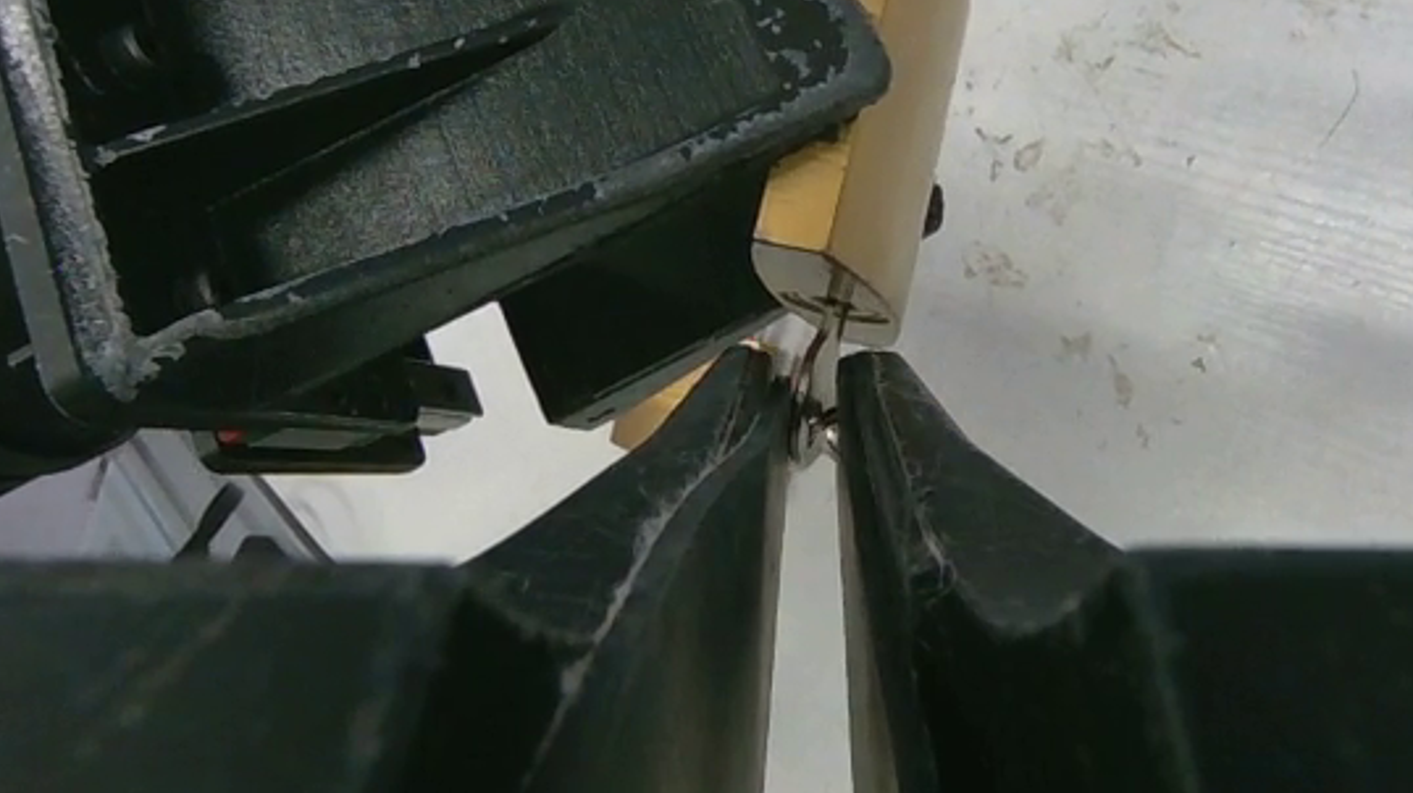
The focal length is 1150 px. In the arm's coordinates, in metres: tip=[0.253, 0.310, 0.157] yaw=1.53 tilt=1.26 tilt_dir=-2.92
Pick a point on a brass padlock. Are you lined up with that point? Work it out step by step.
Brass padlock: at (852, 185)
Spot straight below the gripper: (1234, 460)
Error right in the image ~ 0.023 m (as if seen from straight overhead; perspective puts the point's pixel left of the landing spot)
Error up in the image ~ 0.015 m
Image right, in the arm's axes = (cos(yaw), sin(yaw)) = (cos(1.53), sin(1.53)) = (0.041, 0.999)
Image up, in the arm's axes = (-sin(yaw), cos(yaw)) = (-0.999, 0.041)
Move = error right * image right + error up * image up = 0.023 * (0.041, 0.999) + 0.015 * (-0.999, 0.041) = (-0.014, 0.024) m
Target = tip + move = (0.253, 0.310) + (-0.014, 0.024) = (0.239, 0.334) m
Length of the move = sqrt((-0.014)**2 + 0.024**2) = 0.028 m
Lined up (within 0.02 m)? 0.028 >= 0.02, so no
